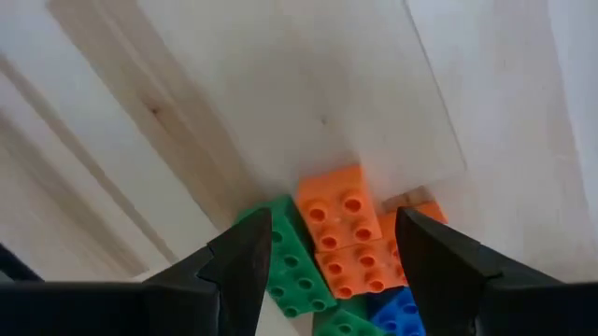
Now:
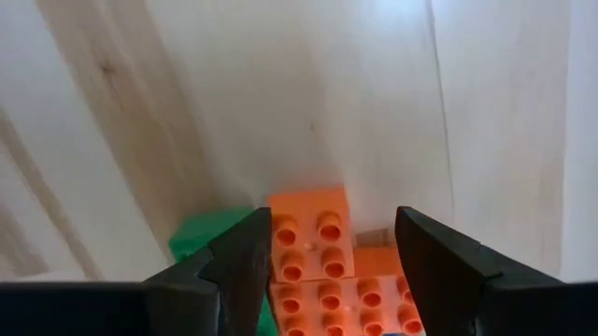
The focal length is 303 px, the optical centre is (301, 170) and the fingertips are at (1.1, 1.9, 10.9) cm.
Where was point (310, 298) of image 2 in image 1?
[349, 260]
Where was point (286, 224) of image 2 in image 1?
[314, 205]
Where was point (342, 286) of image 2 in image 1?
[373, 247]
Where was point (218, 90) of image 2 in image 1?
[239, 105]
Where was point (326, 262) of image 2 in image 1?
[355, 230]
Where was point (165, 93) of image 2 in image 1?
[201, 117]
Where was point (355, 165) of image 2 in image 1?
[367, 145]
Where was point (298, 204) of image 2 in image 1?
[322, 188]
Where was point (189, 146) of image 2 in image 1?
[228, 154]
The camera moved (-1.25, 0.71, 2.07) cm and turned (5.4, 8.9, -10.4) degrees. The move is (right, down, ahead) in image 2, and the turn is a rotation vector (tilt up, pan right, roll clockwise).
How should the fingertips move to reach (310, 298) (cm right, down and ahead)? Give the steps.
Match in image 1: (349, 260)
Lens distortion: small
Corrected for the turn = (349, 260) rotated by (-5.4, -8.9, 10.4) degrees = (283, 294)
Shift in x = 283 - 310 = -27 px
Pixels from centre = 283 - 301 = -18 px
Depth = (focal length × move right - pixels from centre × move ahead) / shift = (303 × (-1.25) - (-18) × 2.07) / (-27) = (-378.75 - (-37.26)) / (-27) = -341.49 / (-27) = 12.6 cm
Right of the camera = (x - centre x) × depth / focal length = (310 - 301) × 12.6 / 303 = 0.4 cm
Down from the camera = (y - centre y) × depth / focal length = (298 - 170) × 12.6 / 303 = 5.3 cm
Offset = (right, down, depth) - fingertips = (0.4, 5.3, 12.6) - (1.1, 1.9, 10.9) = (-0.7, 3.4, 1.7) cm
Would the fingertips close on that exact spot? no
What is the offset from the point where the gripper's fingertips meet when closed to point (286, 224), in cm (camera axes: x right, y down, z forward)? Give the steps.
Match in image 1: (314, 205)
Lens distortion: small
Corrected for the turn = (314, 205) rotated by (-5.4, -8.9, 10.4) degrees = (257, 232)
Shift in x = 257 - 286 = -29 px
Pixels from centre = 257 - 301 = -44 px
Depth = (focal length × move right - pixels from centre × move ahead) / shift = (303 × (-1.25) - (-44) × 2.07) / (-29) = (-378.75 - (-91.08)) / (-29) = -287.67 / (-29) = 9.9 cm
Right of the camera = (x - centre x) × depth / focal length = (286 - 301) × 9.9 / 303 = -0.5 cm
Down from the camera = (y - centre y) × depth / focal length = (224 - 170) × 9.9 / 303 = 1.8 cm
Offset = (right, down, depth) - fingertips = (-0.5, 1.8, 9.9) - (1.1, 1.9, 10.9) = (-1.6, -0.1, -1.0) cm
Would the fingertips close on that exact spot? yes
